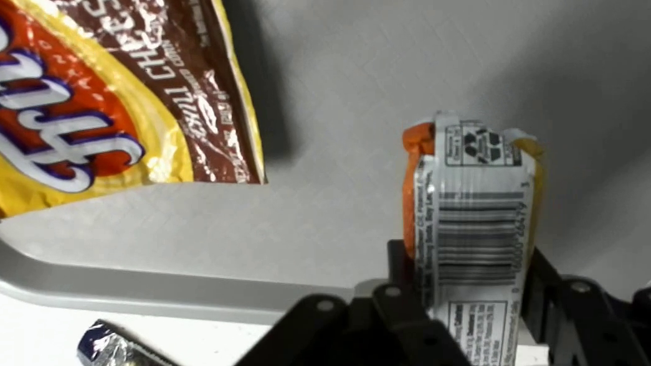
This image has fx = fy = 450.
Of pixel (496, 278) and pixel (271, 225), pixel (271, 225) is lower.
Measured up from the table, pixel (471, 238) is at 0.091 meters.
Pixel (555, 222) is 0.000 meters above the table.
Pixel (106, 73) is 0.025 meters above the table.
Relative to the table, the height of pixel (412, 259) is 0.085 meters.
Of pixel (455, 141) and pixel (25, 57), pixel (455, 141) is higher.
